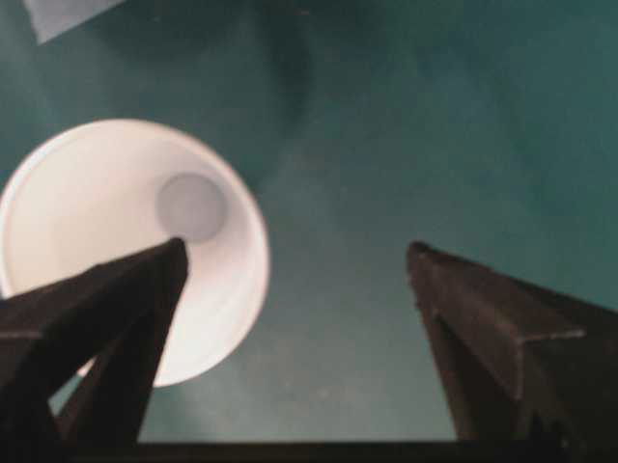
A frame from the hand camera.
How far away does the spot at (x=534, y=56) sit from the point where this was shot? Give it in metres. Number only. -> 0.233
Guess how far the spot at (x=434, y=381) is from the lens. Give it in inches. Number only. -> 10.5
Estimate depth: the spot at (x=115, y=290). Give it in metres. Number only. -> 0.116
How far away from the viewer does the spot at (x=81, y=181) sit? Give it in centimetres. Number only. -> 20.4
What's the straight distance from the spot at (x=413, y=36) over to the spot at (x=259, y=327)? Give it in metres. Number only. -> 0.131
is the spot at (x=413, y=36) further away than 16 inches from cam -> No
